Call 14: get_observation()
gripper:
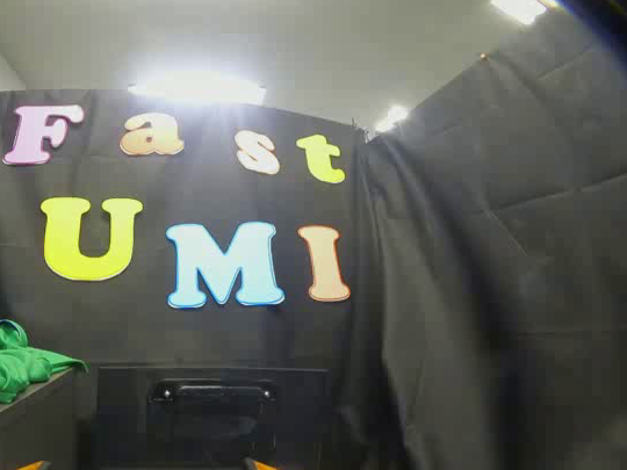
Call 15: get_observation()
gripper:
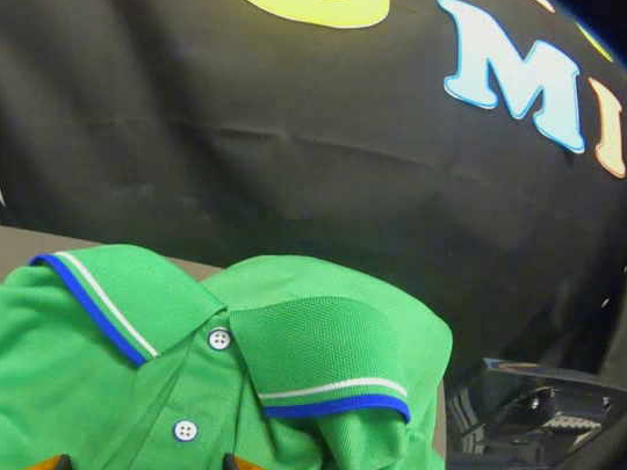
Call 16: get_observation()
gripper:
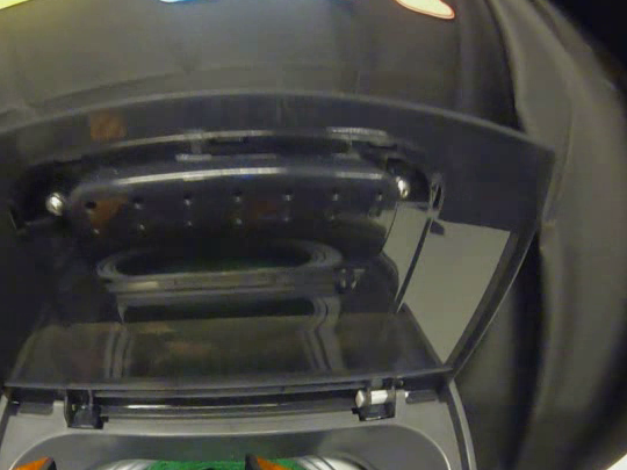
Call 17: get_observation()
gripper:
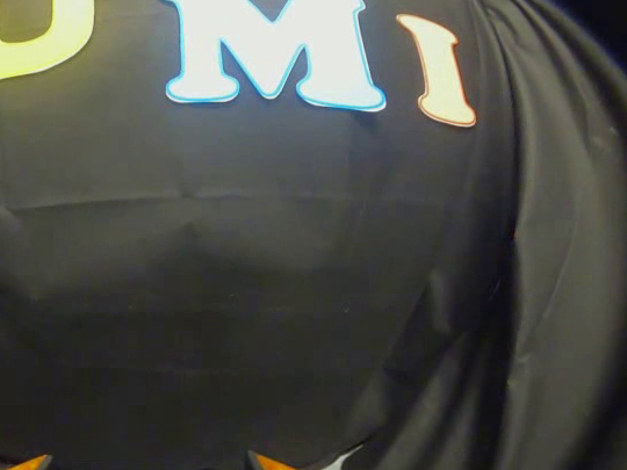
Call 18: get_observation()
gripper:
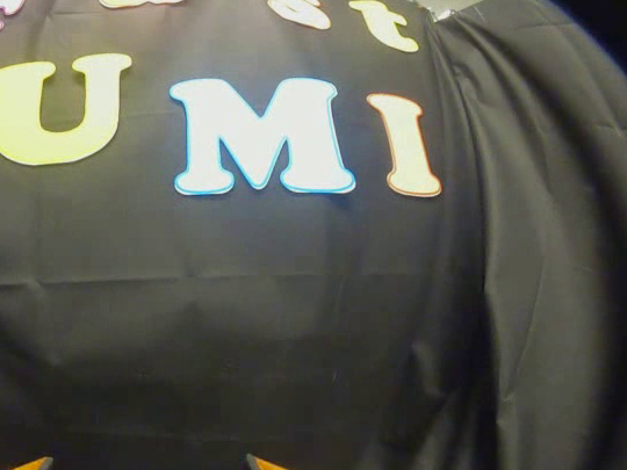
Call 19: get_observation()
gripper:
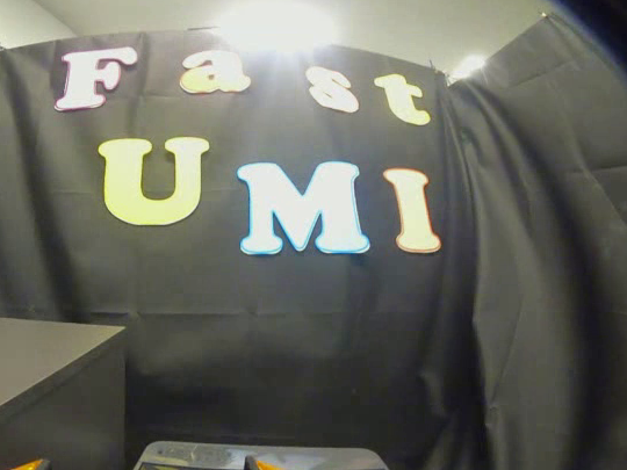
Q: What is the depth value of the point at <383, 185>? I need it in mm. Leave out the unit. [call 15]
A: 742
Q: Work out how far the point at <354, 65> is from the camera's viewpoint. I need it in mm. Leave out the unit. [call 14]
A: 2260
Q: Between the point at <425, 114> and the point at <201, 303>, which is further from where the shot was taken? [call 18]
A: point at <425, 114>
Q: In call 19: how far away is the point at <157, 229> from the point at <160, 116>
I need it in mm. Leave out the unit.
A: 430
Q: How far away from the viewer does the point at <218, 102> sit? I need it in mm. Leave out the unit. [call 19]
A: 1119
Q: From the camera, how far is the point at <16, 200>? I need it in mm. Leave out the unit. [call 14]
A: 899
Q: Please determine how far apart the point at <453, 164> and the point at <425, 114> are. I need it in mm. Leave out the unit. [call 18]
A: 165
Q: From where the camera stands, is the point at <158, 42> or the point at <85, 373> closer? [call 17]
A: point at <158, 42>
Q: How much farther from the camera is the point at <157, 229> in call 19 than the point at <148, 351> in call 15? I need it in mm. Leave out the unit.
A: 847
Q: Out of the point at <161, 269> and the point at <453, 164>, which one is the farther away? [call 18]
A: point at <453, 164>
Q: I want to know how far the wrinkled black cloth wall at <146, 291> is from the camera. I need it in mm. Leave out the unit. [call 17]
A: 595
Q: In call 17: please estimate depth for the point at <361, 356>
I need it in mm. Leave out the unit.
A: 846
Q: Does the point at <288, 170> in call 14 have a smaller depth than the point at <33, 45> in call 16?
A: No
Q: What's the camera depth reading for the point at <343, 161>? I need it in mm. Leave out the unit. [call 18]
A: 822
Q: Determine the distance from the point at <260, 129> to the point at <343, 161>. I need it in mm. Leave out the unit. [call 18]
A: 193
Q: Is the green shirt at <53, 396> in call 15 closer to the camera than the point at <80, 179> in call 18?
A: Yes
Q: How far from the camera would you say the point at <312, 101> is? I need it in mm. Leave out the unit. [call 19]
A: 1199
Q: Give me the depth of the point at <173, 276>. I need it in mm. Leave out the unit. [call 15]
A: 138
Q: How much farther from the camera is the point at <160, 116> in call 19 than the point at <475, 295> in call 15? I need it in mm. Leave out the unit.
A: 167
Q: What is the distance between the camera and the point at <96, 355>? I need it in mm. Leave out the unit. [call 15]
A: 119
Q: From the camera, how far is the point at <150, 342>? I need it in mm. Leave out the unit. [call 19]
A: 876
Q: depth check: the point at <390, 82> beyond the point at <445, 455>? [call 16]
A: Yes
